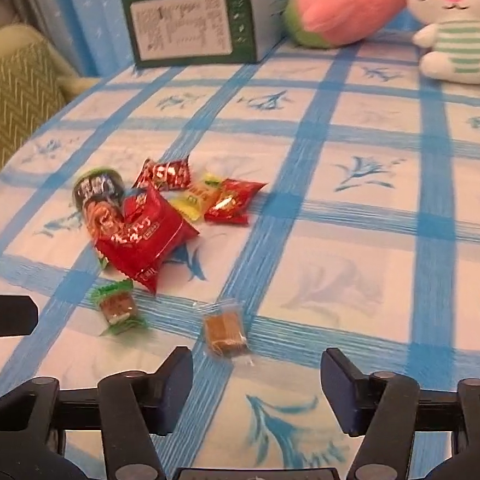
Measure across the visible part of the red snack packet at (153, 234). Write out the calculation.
True size ≈ 5.4 cm
Edge pixels: (121, 272), (175, 210)
Apparent size = √((175 - 121)² + (272 - 210)²) = 82 px
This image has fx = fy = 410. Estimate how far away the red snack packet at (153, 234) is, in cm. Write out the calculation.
Distance from the camera = focal length × true size / apparent size = 410 × 5.4 / 82 = 27.0 cm
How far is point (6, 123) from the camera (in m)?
0.99
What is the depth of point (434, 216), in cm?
28.2
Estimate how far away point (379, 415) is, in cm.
7.6
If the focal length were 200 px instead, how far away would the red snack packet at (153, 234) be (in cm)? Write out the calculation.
Distance from the camera = focal length × true size / apparent size = 200 × 5.4 / 82 = 13.2 cm
